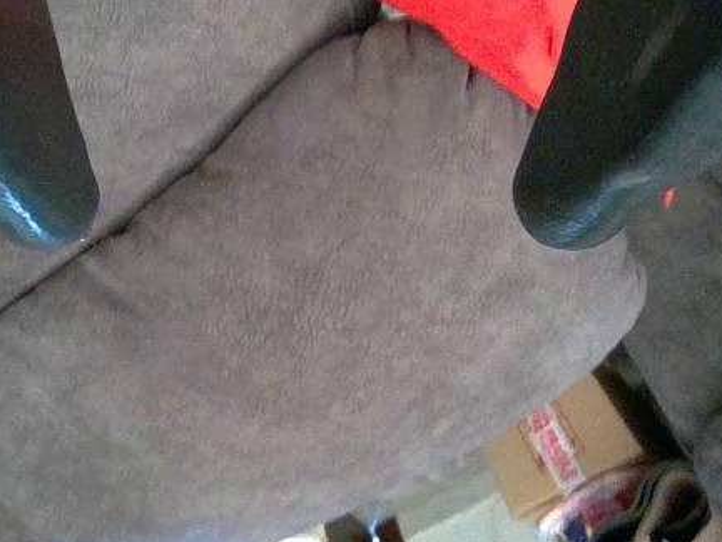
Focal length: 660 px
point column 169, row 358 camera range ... 375 mm
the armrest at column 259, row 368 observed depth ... 369 mm
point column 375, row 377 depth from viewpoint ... 373 mm
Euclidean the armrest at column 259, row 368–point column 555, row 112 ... 299 mm
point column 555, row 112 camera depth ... 92 mm
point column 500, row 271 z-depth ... 352 mm
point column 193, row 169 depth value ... 388 mm
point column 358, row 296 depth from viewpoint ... 350 mm
